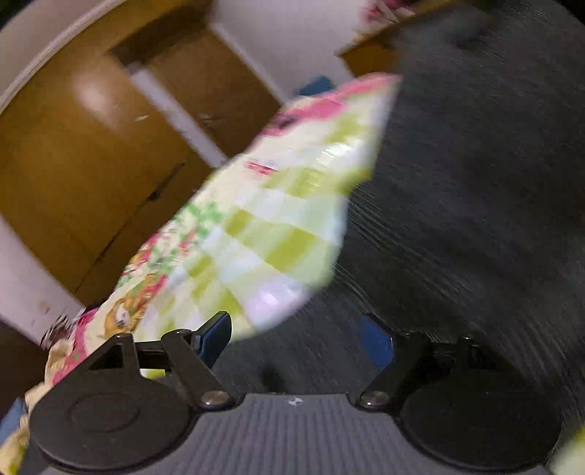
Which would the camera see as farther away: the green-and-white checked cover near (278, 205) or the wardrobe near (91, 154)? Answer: wardrobe
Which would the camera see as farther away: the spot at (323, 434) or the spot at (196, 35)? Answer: spot at (196, 35)
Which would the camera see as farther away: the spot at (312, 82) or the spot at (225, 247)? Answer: spot at (312, 82)
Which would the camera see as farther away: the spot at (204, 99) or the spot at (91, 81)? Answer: spot at (204, 99)
